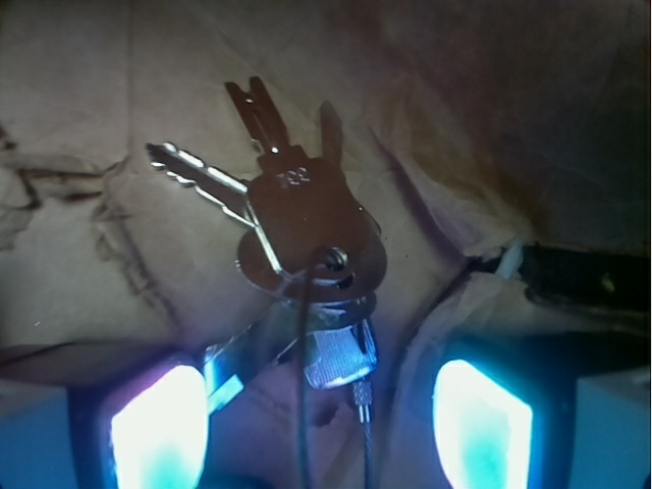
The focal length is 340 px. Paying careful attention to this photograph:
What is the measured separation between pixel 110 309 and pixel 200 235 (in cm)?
2.3

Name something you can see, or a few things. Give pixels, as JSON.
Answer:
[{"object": "keys", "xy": [295, 218]}]

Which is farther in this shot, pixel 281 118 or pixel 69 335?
pixel 281 118

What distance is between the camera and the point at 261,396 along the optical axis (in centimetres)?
7.2

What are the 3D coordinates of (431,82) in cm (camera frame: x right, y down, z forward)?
(2.7, -3.8, 7.4)

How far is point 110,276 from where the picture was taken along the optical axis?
65mm

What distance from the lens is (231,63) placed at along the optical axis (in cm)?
8.0

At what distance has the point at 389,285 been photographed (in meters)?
0.08

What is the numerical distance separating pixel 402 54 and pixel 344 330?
0.209ft

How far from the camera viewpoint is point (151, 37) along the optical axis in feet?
0.24

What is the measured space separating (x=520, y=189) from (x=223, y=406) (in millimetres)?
78

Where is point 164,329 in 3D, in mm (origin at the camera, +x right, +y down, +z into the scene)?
(-29, 16, 67)

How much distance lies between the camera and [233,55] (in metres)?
0.08

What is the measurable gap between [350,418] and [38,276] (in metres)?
0.07

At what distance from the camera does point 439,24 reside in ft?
0.22

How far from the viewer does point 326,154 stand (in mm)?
85
